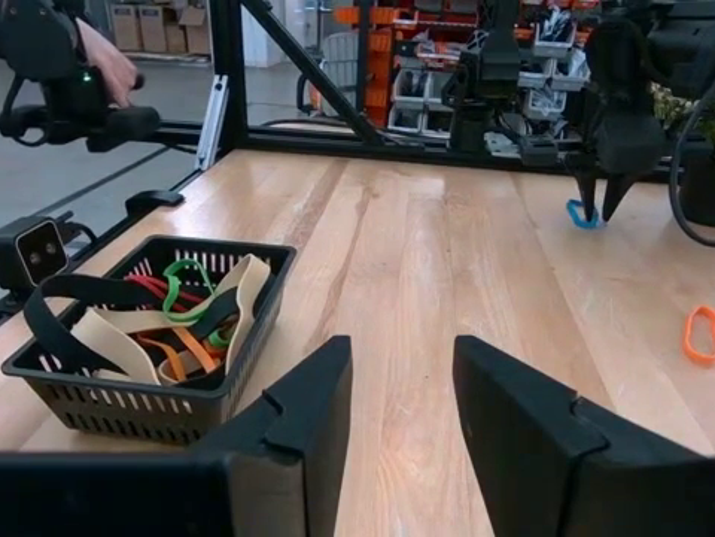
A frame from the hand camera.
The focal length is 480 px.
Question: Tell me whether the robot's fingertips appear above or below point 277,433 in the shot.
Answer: above

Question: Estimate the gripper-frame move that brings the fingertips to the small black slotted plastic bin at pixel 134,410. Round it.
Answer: left by 12 cm, down by 9 cm, forward by 10 cm

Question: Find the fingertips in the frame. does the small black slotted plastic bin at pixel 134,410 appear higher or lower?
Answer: lower

